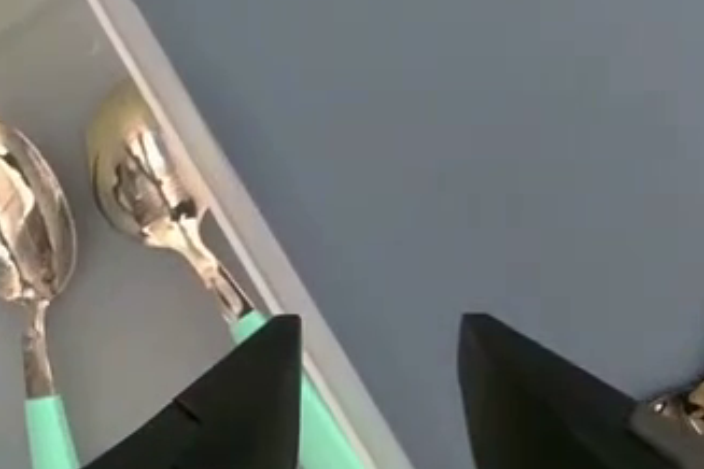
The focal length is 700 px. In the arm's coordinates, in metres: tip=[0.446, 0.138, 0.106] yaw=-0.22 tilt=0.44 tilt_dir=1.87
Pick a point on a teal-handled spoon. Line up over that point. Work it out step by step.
Teal-handled spoon: at (173, 205)
Where the gripper would land: (448, 307)
Gap right in the picture ≈ -0.077 m
Gap up in the picture ≈ 0.030 m
Picture right, in the arm's axes = (cos(yaw), sin(yaw)) = (cos(-0.22), sin(-0.22)) = (0.976, -0.218)
Picture up, in the arm's axes = (-sin(yaw), cos(yaw)) = (0.218, 0.976)
Move = gap right × picture right + gap up × picture up = -0.077 × (0.976, -0.218) + 0.030 × (0.218, 0.976) = (-0.069, 0.046) m
New position = tip + move = (0.446, 0.138) + (-0.069, 0.046) = (0.377, 0.184) m
Distance to move = √((-0.069)² + 0.046²) = 0.083 m
Lined up before the move (within 0.02 m)? 0.083 ≥ 0.02, so no
